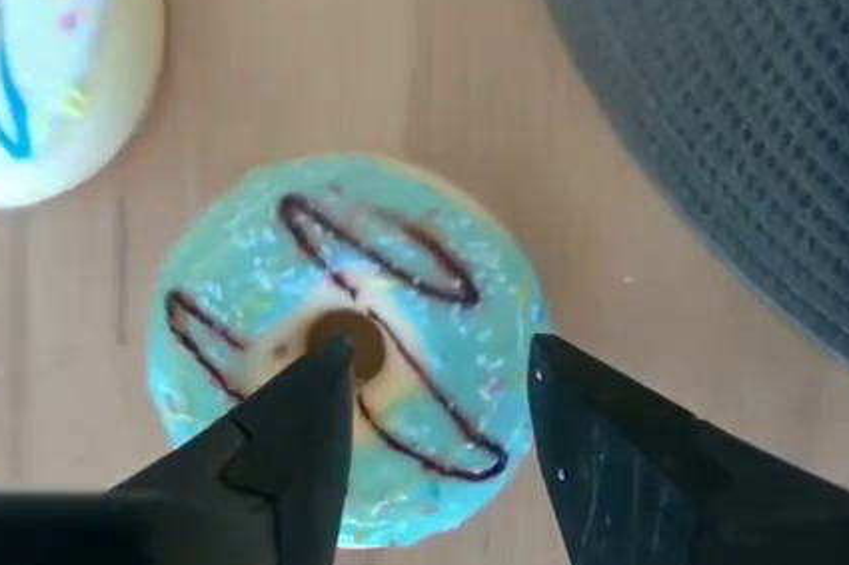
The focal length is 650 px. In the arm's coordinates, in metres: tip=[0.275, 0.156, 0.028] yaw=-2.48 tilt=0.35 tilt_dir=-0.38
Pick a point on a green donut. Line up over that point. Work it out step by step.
Green donut: pixel (460, 344)
Where the gripper would land: (453, 372)
Offset right in the picture ≈ 0.001 m
Offset up in the picture ≈ 0.004 m
Picture right, in the arm's axes = (cos(yaw), sin(yaw)) = (cos(-2.48), sin(-2.48)) = (-0.789, -0.614)
Picture up, in the arm's axes = (-sin(yaw), cos(yaw)) = (0.614, -0.789)
Move = offset right · picture right + offset up · picture up = 0.001 · (-0.789, -0.614) + 0.004 · (0.614, -0.789) = (0.002, -0.004) m
Goal = tip + move = (0.275, 0.156) + (0.002, -0.004) = (0.277, 0.152) m
Length of the move = √(0.002² + (-0.004)²) = 0.004 m
Lined up to begin with (within 0.02 m)? 0.004 < 0.02, so yes
